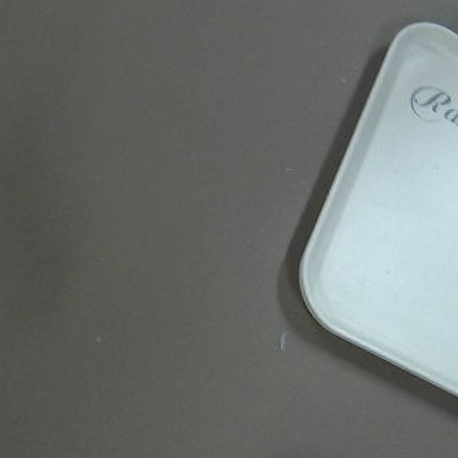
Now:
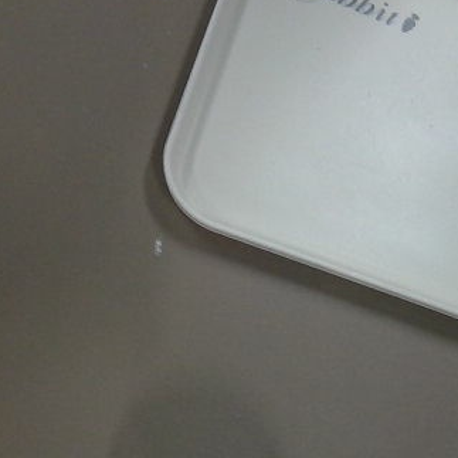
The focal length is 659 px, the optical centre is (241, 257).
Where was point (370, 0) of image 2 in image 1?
out of view
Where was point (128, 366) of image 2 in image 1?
[253, 447]
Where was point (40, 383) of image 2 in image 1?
[181, 455]
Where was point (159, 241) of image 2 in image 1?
[285, 336]
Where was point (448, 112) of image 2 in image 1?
out of view
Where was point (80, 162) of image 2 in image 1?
[227, 256]
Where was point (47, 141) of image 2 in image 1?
[202, 234]
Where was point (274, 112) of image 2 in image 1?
[392, 225]
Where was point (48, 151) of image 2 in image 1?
[202, 243]
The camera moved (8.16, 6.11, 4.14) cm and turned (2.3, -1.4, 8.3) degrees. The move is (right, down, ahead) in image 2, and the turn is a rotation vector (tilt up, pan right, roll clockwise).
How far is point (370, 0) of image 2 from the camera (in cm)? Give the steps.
In image 1: out of view, so can't triangulate
Estimated depth ≈ 39.8 cm
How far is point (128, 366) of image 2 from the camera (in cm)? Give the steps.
In image 1: (253, 447)
Lens distortion: small
With the camera's turn undone = (253, 447) rotated by (-2.3, 1.4, -8.3) degrees = (299, 471)
Shift in x = 299 - 128 = 171 px
Pixels from centre = 299 - 241 = 58 px
Depth = (focal length * move right - pixels from centre * move ahead) / shift = (659 * 8.16 - 58 * 4.14) / 171 = (5377.44 - 240.12) / 171 = 5137.32 / 171 = 30.0 cm
